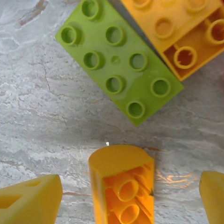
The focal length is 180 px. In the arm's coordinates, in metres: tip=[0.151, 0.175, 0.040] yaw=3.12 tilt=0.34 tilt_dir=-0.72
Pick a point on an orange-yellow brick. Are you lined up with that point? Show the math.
Orange-yellow brick: at (121, 184)
Spot straight below the gripper: (132, 176)
Error right in the picture ≈ -0.005 m
Error up in the picture ≈ -0.003 m
Picture right, in the arm's axes = (cos(yaw), sin(yaw)) = (cos(3.12), sin(3.12)) = (-1.000, 0.022)
Picture up, in the arm's axes = (-sin(yaw), cos(yaw)) = (-0.022, -1.000)
Move = error right × picture right + error up × picture up = -0.005 × (-1.000, 0.022) + (-0.003) × (-0.022, -1.000) = (0.005, 0.003) m
Goal = tip + move = (0.151, 0.175) + (0.005, 0.003) = (0.156, 0.178) m
Length of the move = √(0.005² + 0.003²) = 0.006 m
Lined up (within 0.02 m)? 0.006 < 0.02, so yes
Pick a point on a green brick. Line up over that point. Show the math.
Green brick: at (118, 58)
Spot straight below the gripper: (132, 176)
Error right in the picture ≈ -0.006 m
Error up in the picture ≈ 0.061 m
Picture right, in the arm's axes = (cos(yaw), sin(yaw)) = (cos(3.12), sin(3.12)) = (-1.000, 0.022)
Picture up, in the arm's axes = (-sin(yaw), cos(yaw)) = (-0.022, -1.000)
Move = error right × picture right + error up × picture up = -0.006 × (-1.000, 0.022) + 0.061 × (-0.022, -1.000) = (0.005, -0.061) m
Goal = tip + move = (0.151, 0.175) + (0.005, -0.061) = (0.156, 0.114) m
Length of the move = √(0.005² + (-0.061)²) = 0.061 m
Lined up before the move (within 0.02 m)? 0.061 ≥ 0.02, so no
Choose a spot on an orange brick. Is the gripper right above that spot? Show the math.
Orange brick: at (183, 27)
Spot straight below the gripper: (132, 176)
Error right in the picture ≈ 0.023 m
Error up in the picture ≈ 0.073 m
Picture right, in the arm's axes = (cos(yaw), sin(yaw)) = (cos(3.12), sin(3.12)) = (-1.000, 0.022)
Picture up, in the arm's axes = (-sin(yaw), cos(yaw)) = (-0.022, -1.000)
Move = error right × picture right + error up × picture up = 0.023 × (-1.000, 0.022) + 0.073 × (-0.022, -1.000) = (-0.025, -0.072) m
Goal = tip + move = (0.151, 0.175) + (-0.025, -0.072) = (0.126, 0.103) m
Length of the move = √((-0.025)² + (-0.072)²) = 0.076 m
Lined up (within 0.02 m)? 0.076 ≥ 0.02, so no
